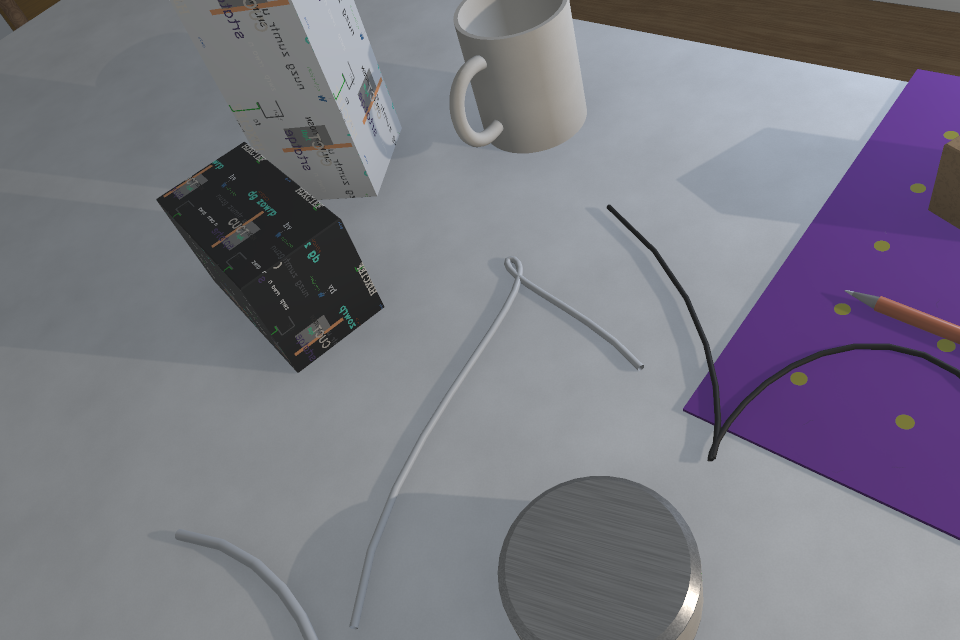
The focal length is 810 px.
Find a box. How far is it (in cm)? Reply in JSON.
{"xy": [274, 253], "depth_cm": 44.5}
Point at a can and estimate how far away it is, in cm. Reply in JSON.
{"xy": [601, 565], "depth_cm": 33.5}
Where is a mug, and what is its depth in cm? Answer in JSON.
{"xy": [518, 74], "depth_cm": 52.4}
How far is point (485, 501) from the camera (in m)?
0.406
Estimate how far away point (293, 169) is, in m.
0.574
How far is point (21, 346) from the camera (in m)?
0.568
